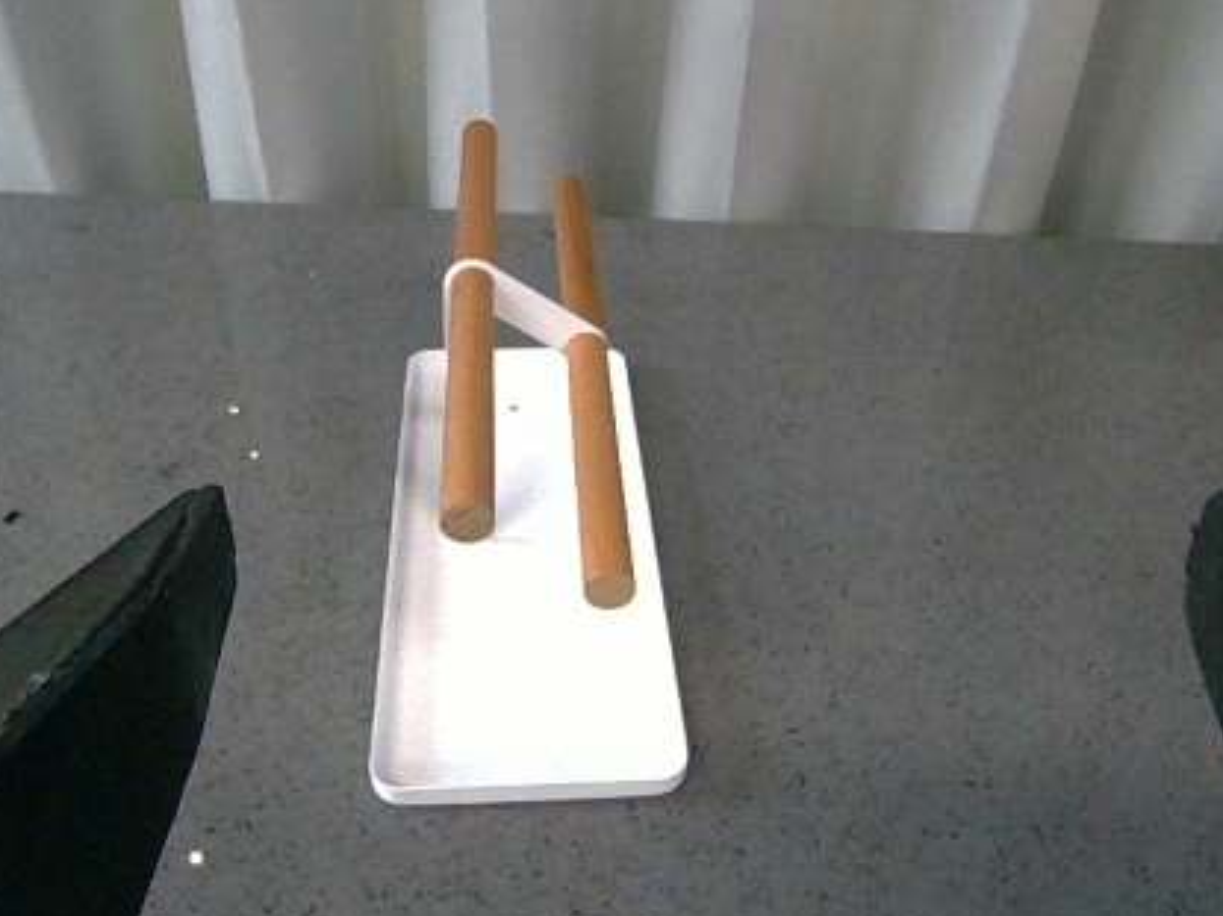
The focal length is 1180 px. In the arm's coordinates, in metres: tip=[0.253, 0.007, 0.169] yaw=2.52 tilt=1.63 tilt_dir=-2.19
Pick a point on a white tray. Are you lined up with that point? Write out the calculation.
White tray: at (517, 687)
Spot straight below the gripper: below the image
Gap right in the image ≈ -0.028 m
Gap up in the image ≈ 0.232 m
Image right, in the arm's axes = (cos(yaw), sin(yaw)) = (cos(2.52), sin(2.52)) = (-0.813, 0.582)
Image up, in the arm's axes = (-sin(yaw), cos(yaw)) = (-0.582, -0.813)
Move = gap right × image right + gap up × image up = -0.028 × (-0.813, 0.582) + 0.232 × (-0.582, -0.813) = (-0.112, -0.205) m
Goal = tip + move = (0.253, 0.007) + (-0.112, -0.205) = (0.141, -0.198) m
Length of the move = √((-0.112)² + (-0.205)²) = 0.234 m
Lined up (within 0.02 m)? 0.234 ≥ 0.02, so no
